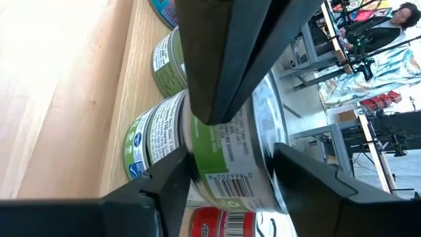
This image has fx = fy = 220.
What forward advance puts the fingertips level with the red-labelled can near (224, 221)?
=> 2.5 cm
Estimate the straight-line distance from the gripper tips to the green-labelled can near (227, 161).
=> 1.7 cm
